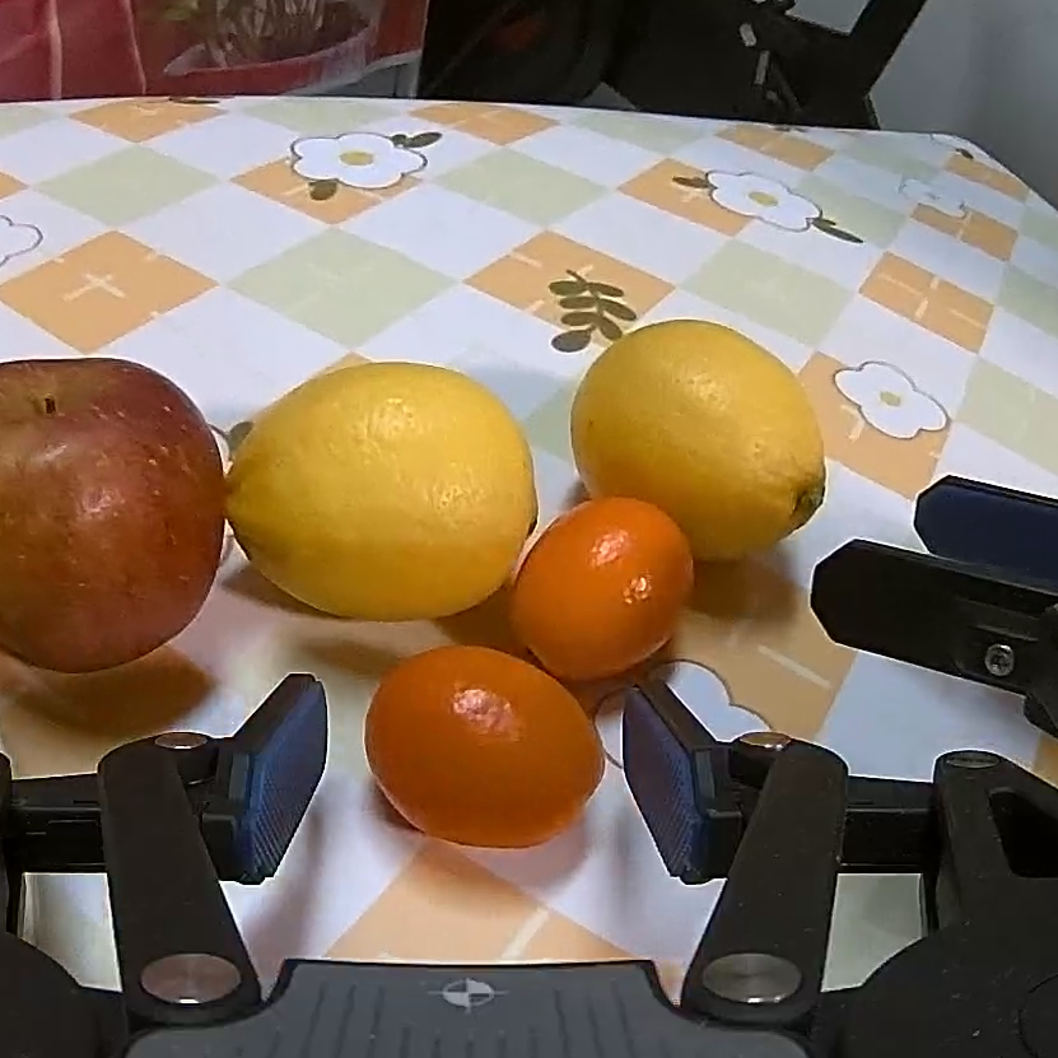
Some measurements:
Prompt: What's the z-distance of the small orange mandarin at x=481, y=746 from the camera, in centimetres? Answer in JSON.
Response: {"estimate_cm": 14.1}

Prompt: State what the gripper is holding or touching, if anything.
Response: The gripper's jaws are open and it isn't holding anything.

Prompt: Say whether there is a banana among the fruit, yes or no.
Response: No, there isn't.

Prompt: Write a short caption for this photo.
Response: Robot gripper facing assorted fruit

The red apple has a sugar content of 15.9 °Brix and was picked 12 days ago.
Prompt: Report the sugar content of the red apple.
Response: The red apple's sugar content is 15.9 °Brix.

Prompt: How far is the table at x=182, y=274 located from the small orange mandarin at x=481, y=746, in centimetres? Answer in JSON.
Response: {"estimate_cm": 21.3}

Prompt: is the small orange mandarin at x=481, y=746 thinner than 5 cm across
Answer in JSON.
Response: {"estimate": true}

